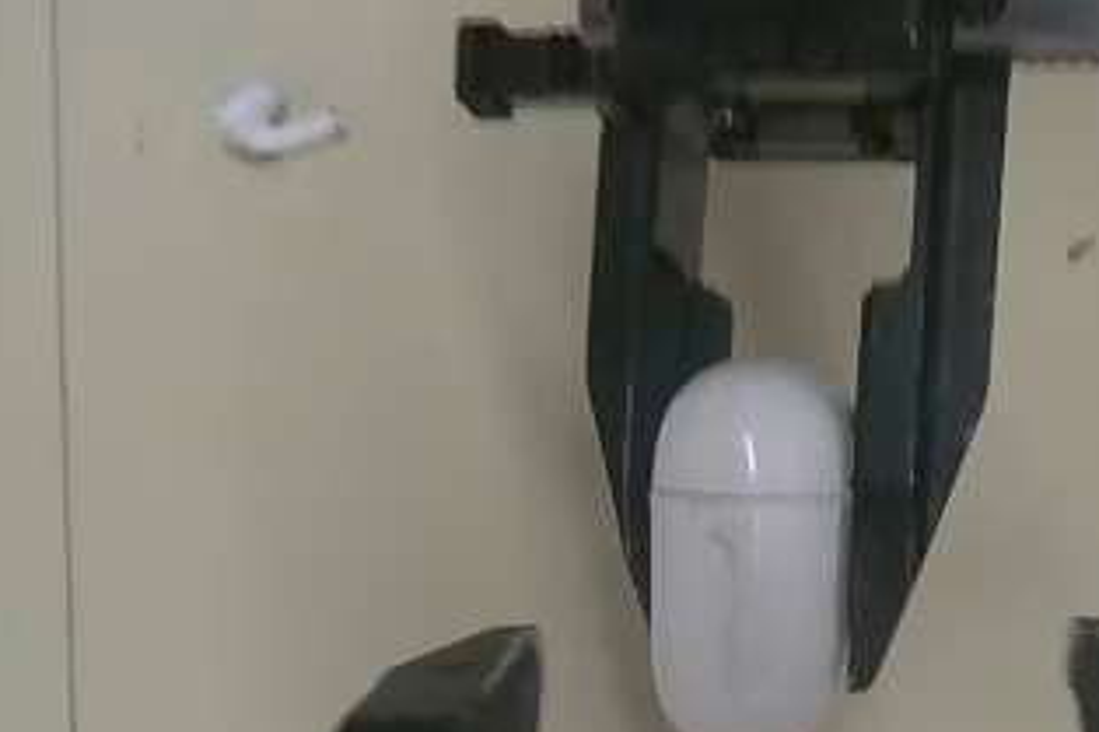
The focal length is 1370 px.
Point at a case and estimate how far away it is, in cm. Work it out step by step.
Position in the image: (747, 604)
Endpoints: (652, 562), (845, 562)
Span in pixels = 845 - 652 = 193 px
Actual span ≈ 2.2 cm
Depth = focal length * actual span / span in pixels = 1370 * 2.2 / 193 = 15.6 cm
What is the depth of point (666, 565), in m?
0.153
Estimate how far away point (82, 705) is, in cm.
28.7
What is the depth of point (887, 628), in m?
0.158
